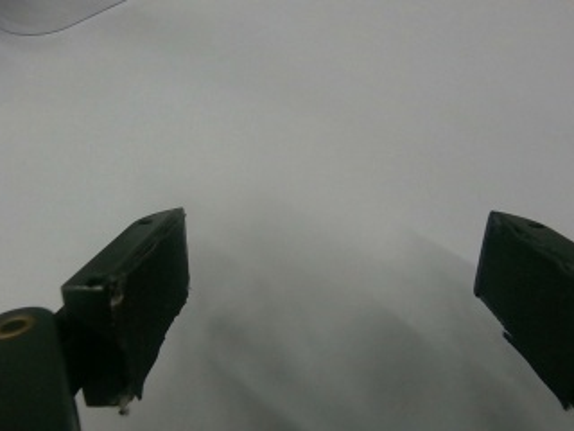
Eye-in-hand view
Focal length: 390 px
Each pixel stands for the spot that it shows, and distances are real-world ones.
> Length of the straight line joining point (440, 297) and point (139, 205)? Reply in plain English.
A string stretched from point (440, 297) to point (139, 205) would measure 11 centimetres.
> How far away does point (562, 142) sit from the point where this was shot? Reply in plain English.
The photo places point (562, 142) at a depth of 18 centimetres.
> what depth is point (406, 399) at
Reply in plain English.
Point (406, 399) sits 11 centimetres from the camera.
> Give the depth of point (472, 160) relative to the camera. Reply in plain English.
As far as I can tell, point (472, 160) is 17 centimetres from the camera.
